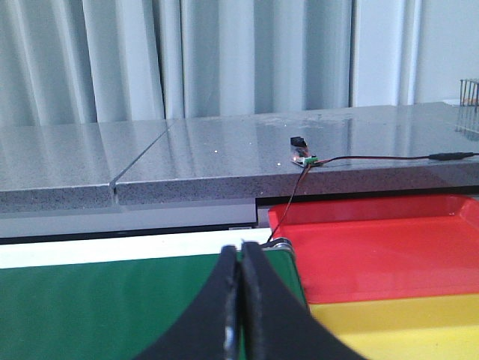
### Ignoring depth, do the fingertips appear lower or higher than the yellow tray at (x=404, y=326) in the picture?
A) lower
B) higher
B) higher

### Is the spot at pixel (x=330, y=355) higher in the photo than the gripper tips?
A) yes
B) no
B) no

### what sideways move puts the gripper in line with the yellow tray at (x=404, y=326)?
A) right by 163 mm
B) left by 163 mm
A) right by 163 mm

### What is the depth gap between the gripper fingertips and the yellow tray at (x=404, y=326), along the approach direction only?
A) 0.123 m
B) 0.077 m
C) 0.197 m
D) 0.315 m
C) 0.197 m

